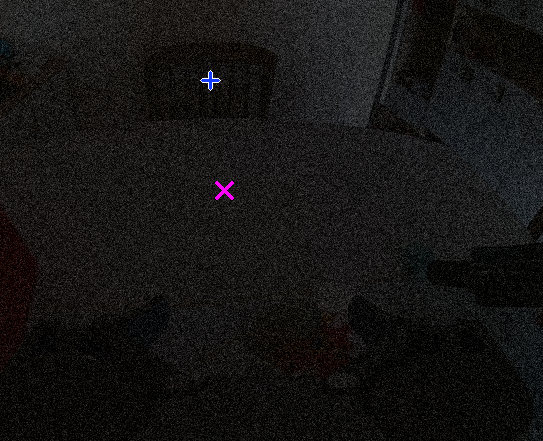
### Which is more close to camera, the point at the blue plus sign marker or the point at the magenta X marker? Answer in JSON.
{"answer": "point at the magenta X marker"}

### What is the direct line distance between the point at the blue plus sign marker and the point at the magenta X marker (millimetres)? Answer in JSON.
{"answer_mm": 771}

